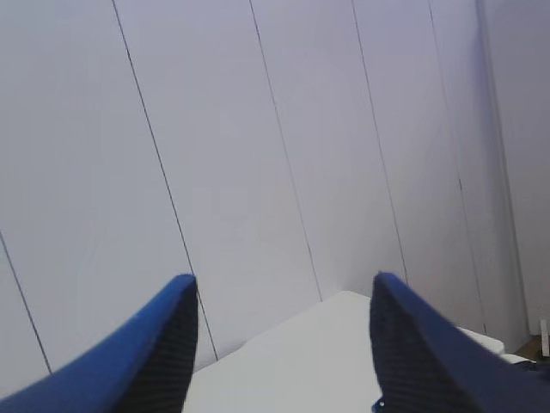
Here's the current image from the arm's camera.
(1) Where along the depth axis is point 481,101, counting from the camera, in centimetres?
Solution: It's about 179.0 centimetres away.
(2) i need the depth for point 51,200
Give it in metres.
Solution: Maybe 1.004 metres.
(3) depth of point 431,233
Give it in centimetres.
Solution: Depth: 168.7 centimetres.
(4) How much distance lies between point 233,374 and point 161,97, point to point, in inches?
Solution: 29.7 inches
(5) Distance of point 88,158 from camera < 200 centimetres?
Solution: yes
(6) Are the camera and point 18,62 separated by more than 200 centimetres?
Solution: no
